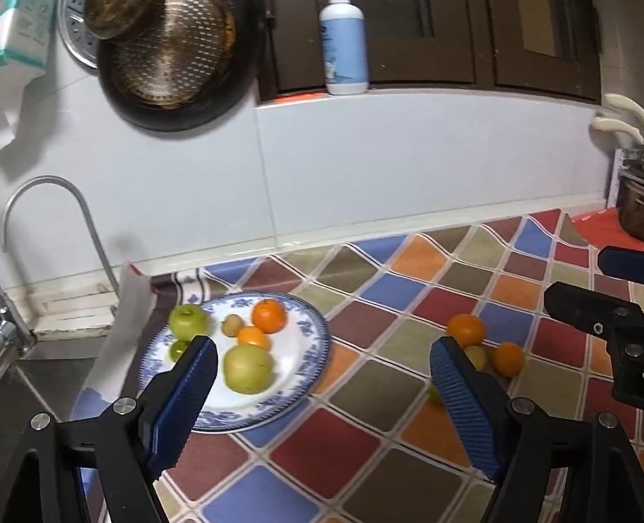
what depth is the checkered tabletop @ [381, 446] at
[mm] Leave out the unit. 235
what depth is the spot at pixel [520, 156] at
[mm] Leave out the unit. 464
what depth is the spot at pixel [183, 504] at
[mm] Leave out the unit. 192
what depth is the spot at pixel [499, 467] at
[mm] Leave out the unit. 56
